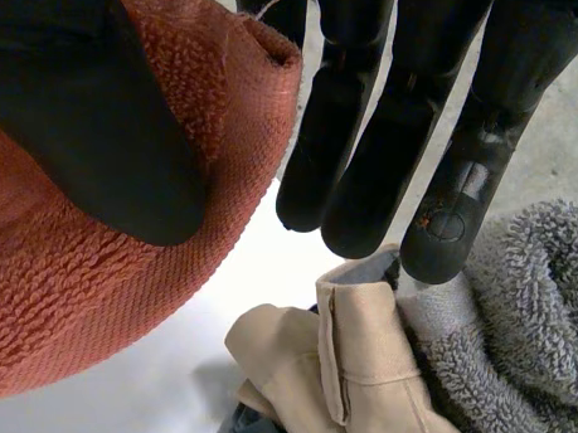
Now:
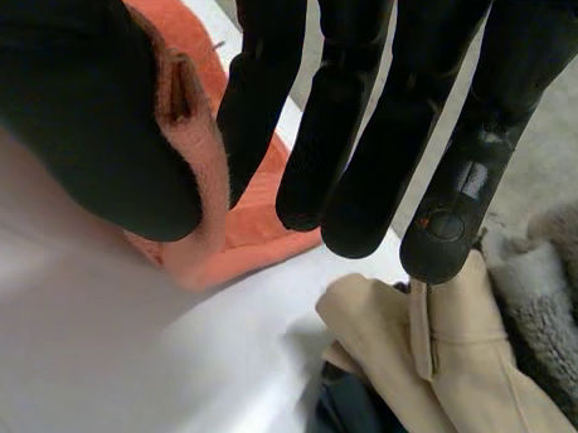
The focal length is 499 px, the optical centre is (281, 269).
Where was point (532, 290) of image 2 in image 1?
[441, 325]
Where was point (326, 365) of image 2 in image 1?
[239, 406]
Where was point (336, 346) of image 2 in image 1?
[248, 386]
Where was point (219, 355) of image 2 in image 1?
[117, 404]
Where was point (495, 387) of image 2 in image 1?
[408, 431]
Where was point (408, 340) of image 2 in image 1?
[320, 378]
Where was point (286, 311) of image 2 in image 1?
[202, 342]
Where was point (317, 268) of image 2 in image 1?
[241, 289]
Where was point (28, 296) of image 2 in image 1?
out of view
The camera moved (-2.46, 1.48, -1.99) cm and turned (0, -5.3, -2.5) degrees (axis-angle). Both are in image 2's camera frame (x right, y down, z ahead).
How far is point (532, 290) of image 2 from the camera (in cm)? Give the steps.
Match in image 1: (441, 325)
Lens distortion: small
With the camera's turn undone = (441, 325) rotated by (0, 5.3, 2.5) degrees = (491, 335)
Parallax in y = 335 - 290 = 45 px
Pixels from centre = 335 - 269 = 66 px
Depth = (focal length * move down - pixels from centre * move ahead) / parallax = (499 * 1.48 - 66 * (-1.99)) / 45 = (738.52 - (-131.34)) / 45 = 869.86 / 45 = 19.3 cm
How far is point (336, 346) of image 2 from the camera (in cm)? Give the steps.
Match in image 1: (248, 386)
Lens distortion: small
With the camera's turn undone = (248, 386) rotated by (0, 5.3, 2.5) degrees = (289, 385)
Parallax in x = 289 - 336 = -47 px
Pixels from centre = 289 - 281 = 8 px
Depth = (focal length * move right - pixels from centre * move ahead) / parallax = (499 * (-2.46) - 8 * (-1.99)) / (-47) = (-1227.54 - (-15.92)) / (-47) = -1211.62 / (-47) = 25.8 cm
